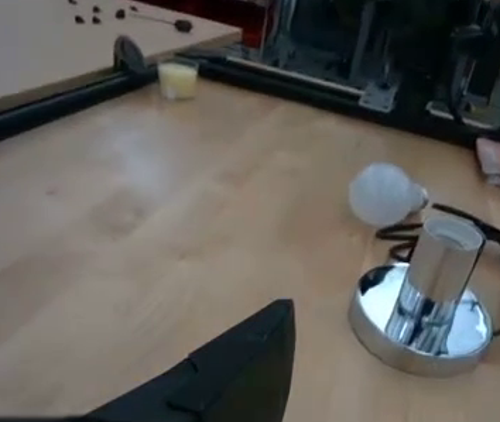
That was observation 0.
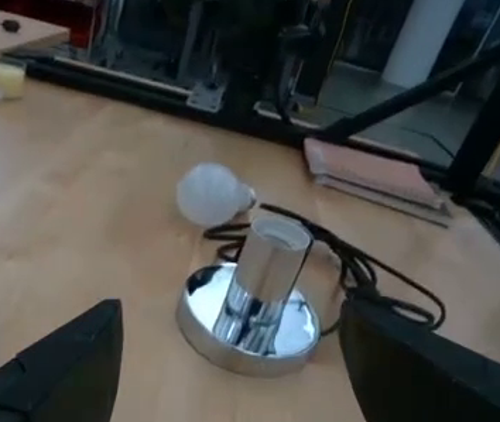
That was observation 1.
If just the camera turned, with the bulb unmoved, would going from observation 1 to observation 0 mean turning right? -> no
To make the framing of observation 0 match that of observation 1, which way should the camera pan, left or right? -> right
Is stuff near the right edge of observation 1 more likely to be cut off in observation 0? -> yes
